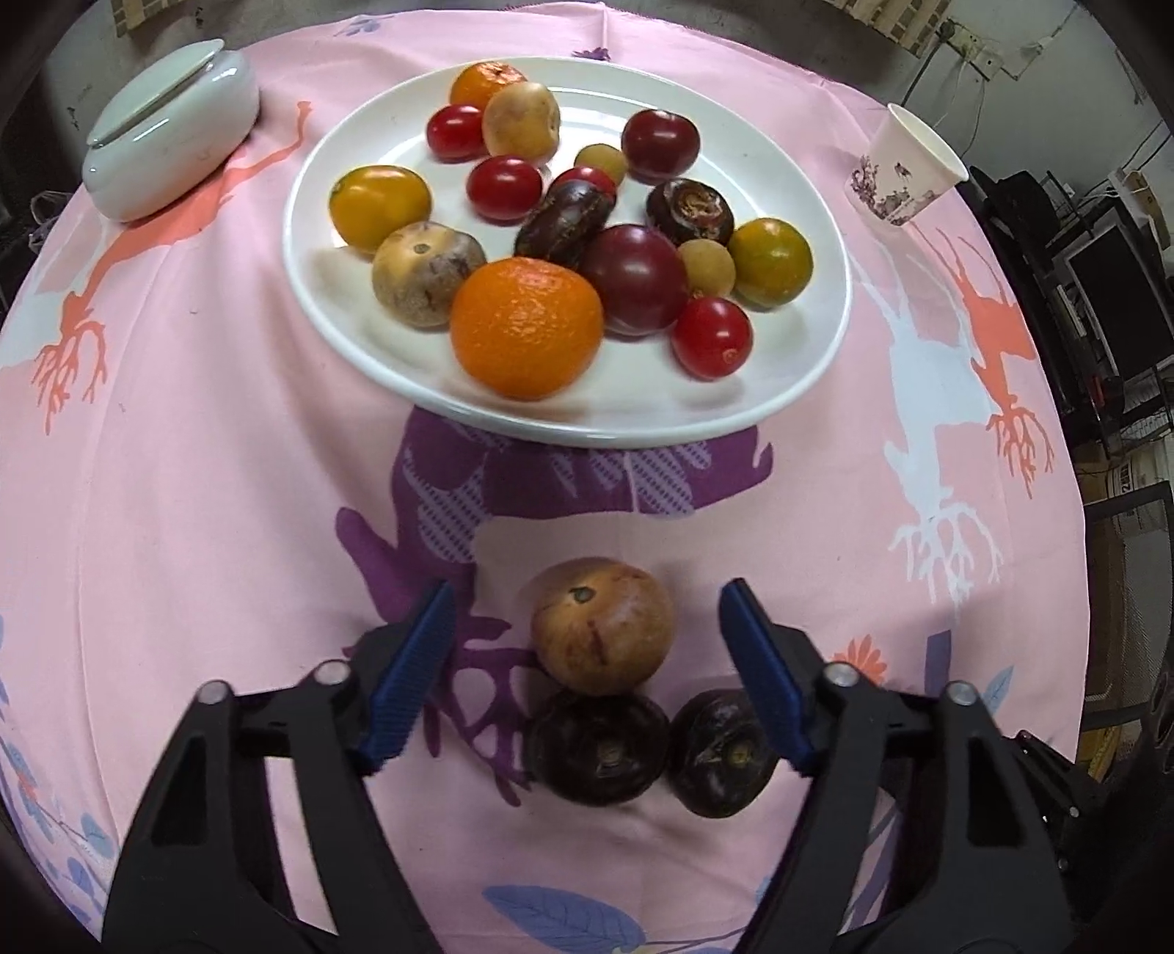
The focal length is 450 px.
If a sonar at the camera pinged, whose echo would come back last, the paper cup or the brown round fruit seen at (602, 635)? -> The paper cup.
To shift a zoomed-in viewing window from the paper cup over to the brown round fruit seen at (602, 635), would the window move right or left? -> Left.
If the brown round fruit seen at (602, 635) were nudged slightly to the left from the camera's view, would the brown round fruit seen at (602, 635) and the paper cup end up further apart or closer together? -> Further apart.
